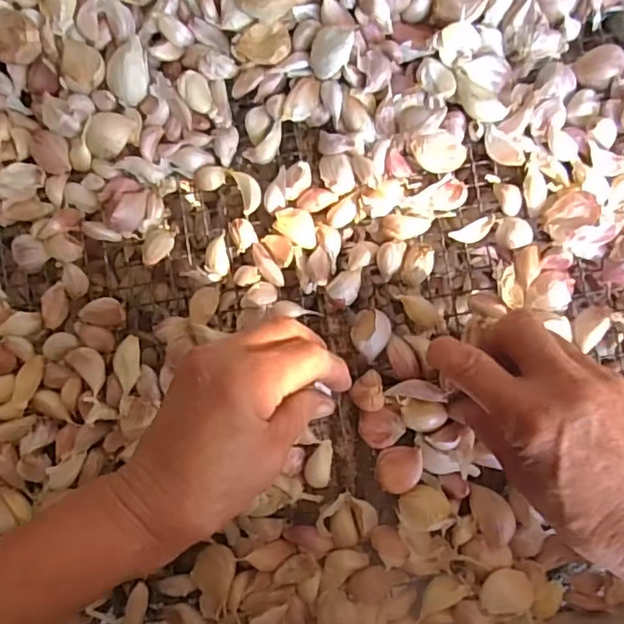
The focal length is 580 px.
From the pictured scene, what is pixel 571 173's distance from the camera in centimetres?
36.3

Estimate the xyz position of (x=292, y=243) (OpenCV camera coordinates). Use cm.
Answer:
(-1.2, -4.2, 36.0)

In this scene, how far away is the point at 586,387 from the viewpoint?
270mm

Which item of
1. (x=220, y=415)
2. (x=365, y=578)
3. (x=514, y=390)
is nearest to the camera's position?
(x=220, y=415)

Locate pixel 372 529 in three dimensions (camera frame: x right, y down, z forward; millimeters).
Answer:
(36, 130, 345)

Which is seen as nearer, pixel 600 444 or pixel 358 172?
pixel 600 444

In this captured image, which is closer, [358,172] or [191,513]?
[191,513]

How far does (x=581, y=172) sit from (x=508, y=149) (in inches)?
1.82

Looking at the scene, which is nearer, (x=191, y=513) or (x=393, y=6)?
(x=191, y=513)

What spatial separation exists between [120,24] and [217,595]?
0.35 metres

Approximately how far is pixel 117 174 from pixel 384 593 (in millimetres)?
302

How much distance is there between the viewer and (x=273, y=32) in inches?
14.12

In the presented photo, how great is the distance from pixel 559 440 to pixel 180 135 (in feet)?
0.92

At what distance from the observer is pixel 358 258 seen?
354 millimetres

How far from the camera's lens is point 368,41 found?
14.16 inches

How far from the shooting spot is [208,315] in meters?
0.36

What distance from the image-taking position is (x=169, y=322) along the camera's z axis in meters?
0.36

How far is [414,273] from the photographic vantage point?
0.35 metres

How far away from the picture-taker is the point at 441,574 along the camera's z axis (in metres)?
0.34

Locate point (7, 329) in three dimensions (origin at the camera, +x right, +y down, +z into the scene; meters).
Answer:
(-0.189, 0.011, 0.357)

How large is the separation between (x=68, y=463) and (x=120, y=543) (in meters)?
0.13

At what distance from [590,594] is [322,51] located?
0.36m

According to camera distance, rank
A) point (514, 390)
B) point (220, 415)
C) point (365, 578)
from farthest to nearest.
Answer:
point (365, 578)
point (514, 390)
point (220, 415)
